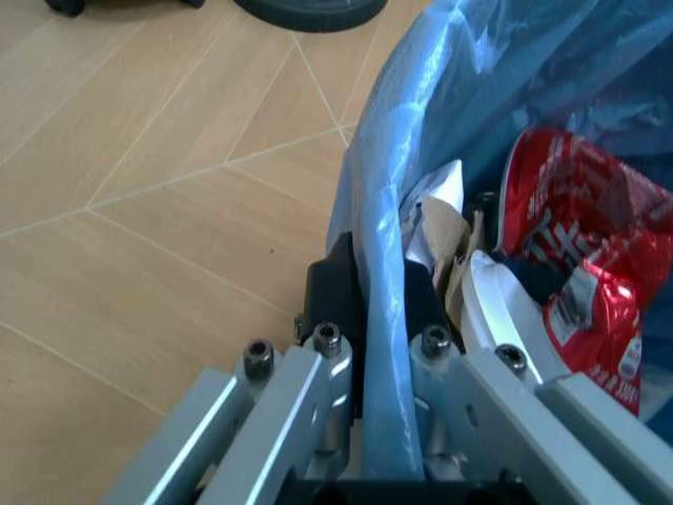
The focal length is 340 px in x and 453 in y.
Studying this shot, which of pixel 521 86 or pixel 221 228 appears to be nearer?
pixel 521 86

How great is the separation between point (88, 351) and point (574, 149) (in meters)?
0.49

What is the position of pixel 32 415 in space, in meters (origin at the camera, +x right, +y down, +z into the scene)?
(-0.331, 0.132, 0.372)

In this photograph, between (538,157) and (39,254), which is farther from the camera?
(39,254)

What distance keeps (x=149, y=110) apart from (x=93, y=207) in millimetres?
163

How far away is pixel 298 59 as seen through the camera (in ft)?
2.24

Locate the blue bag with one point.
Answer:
(384, 316)

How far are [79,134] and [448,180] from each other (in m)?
0.61

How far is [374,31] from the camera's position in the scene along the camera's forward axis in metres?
0.75

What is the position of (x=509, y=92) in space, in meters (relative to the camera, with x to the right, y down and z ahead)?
(0.077, -0.053, 0.148)

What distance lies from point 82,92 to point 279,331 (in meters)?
0.47

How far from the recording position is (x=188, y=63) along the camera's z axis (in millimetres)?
638

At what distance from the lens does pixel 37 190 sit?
1.603ft

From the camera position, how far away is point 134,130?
55.6cm

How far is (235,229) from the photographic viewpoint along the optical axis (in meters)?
0.50

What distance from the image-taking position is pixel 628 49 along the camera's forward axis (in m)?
0.14

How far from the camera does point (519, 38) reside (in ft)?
0.46

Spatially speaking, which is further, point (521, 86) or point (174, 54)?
point (174, 54)
